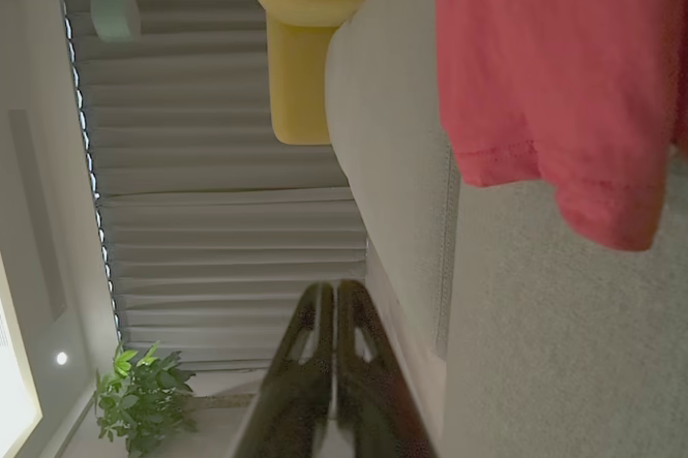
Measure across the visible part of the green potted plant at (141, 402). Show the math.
Physical size ≈ 71.4 cm
Edge pixels: (100, 437), (181, 370)
Size in pixels = √((181 − 100)² + (437 − 370)²) = 105 px
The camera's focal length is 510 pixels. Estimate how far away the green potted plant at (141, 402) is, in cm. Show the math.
Depth = focal length × physical size / size in pixels = 510 × 71.4 / 105 = 346.8 cm
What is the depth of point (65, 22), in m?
3.308
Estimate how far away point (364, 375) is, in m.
0.076
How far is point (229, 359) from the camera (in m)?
4.265
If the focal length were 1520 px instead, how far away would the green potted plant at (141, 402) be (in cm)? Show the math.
Depth = focal length × physical size / size in pixels = 1520 × 71.4 / 105 = 1033.6 cm
